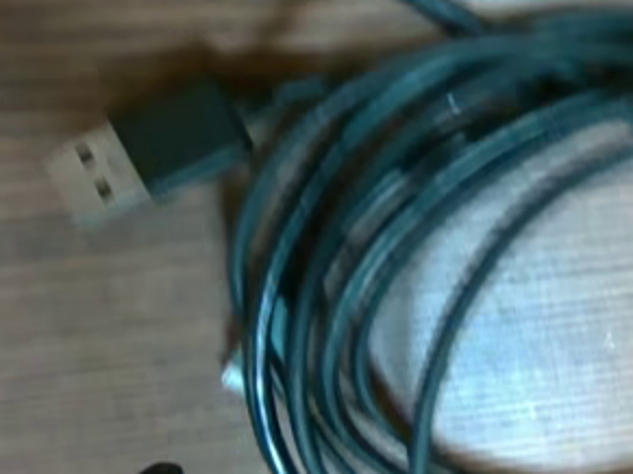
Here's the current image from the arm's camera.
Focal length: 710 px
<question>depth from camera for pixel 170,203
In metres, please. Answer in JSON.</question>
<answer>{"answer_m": 0.134}</answer>
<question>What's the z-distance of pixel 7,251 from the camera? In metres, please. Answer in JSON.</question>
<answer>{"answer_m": 0.140}</answer>
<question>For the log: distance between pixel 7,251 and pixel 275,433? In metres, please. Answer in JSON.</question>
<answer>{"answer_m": 0.060}</answer>
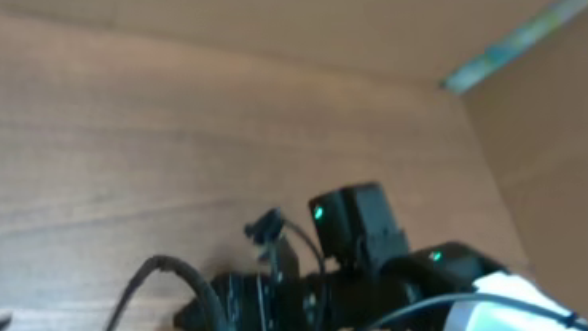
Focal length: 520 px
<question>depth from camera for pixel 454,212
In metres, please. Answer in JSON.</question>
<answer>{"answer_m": 0.937}</answer>
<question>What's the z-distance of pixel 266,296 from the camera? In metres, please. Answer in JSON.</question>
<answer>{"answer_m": 0.484}</answer>
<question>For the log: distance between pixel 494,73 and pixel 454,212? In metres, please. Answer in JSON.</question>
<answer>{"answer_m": 0.317}</answer>
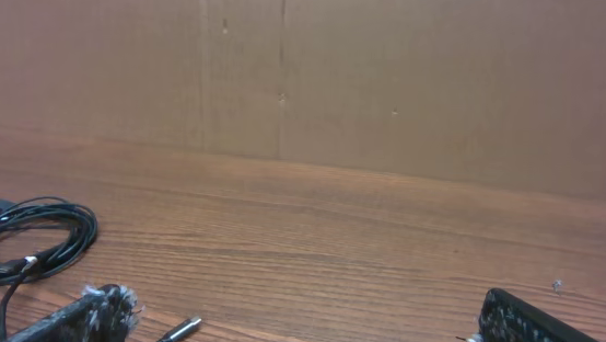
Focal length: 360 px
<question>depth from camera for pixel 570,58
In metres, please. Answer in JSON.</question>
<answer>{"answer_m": 0.501}</answer>
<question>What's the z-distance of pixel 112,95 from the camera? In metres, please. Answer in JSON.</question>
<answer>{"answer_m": 0.672}</answer>
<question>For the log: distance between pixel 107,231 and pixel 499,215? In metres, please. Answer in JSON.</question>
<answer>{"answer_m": 0.526}</answer>
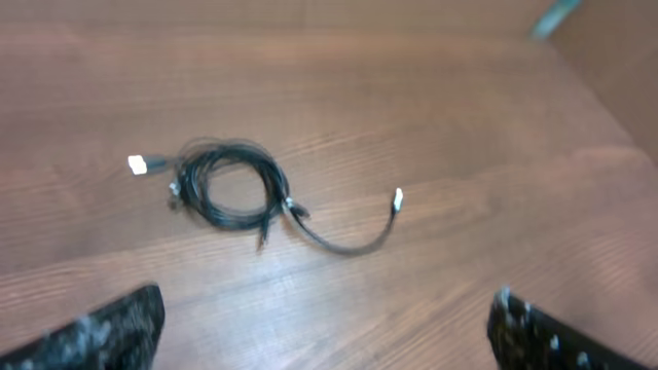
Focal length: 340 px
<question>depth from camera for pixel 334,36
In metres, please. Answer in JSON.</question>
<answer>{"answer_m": 0.649}</answer>
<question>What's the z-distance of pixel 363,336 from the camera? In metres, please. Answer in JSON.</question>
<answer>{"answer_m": 0.400}</answer>
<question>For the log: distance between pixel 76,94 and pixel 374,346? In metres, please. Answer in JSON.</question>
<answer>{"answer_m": 0.502}</answer>
